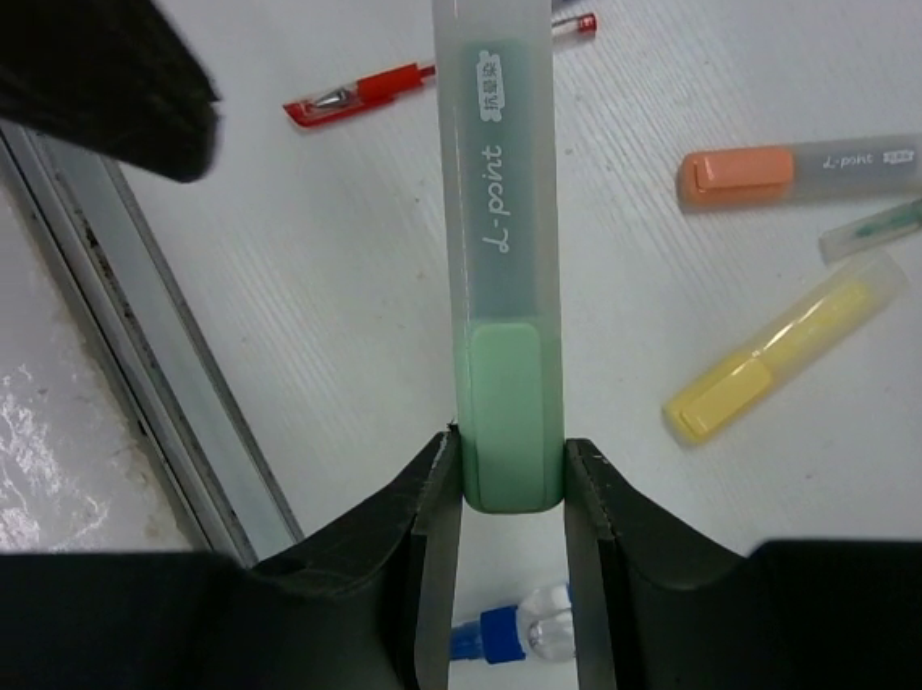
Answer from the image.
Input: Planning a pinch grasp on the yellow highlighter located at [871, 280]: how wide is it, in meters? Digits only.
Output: 0.023
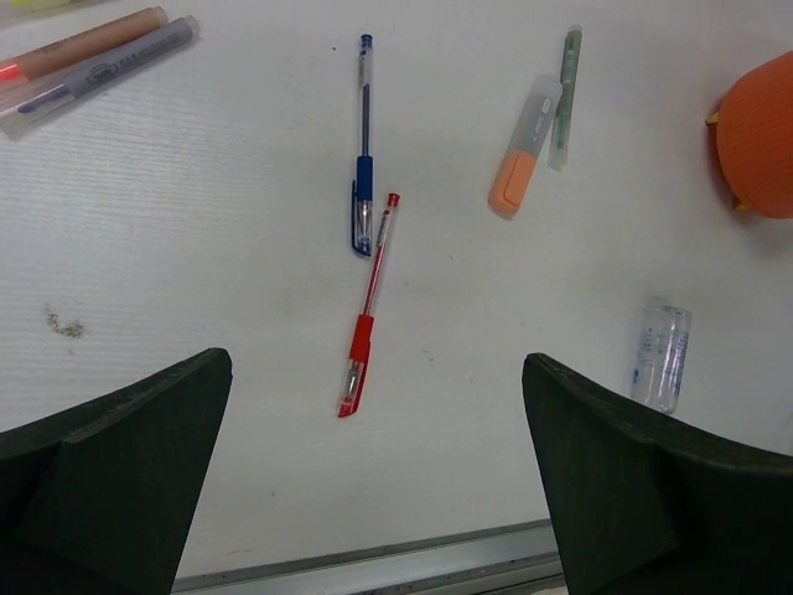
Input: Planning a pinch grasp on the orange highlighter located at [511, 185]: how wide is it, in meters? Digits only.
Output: 0.023
